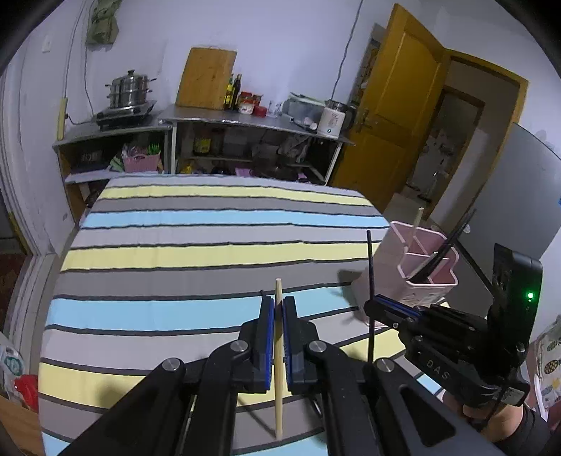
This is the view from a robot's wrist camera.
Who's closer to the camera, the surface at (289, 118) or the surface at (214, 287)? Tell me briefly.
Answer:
the surface at (214, 287)
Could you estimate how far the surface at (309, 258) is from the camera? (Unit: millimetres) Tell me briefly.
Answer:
About 391 mm from the camera.
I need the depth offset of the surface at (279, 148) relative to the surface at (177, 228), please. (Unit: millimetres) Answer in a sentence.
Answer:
It's 1192 mm deeper.
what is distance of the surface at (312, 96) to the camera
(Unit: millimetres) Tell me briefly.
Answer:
1479 mm from the camera.
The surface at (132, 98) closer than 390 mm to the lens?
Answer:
No
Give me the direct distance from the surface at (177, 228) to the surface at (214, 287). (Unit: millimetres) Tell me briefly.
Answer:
Roughly 145 mm in a straight line.
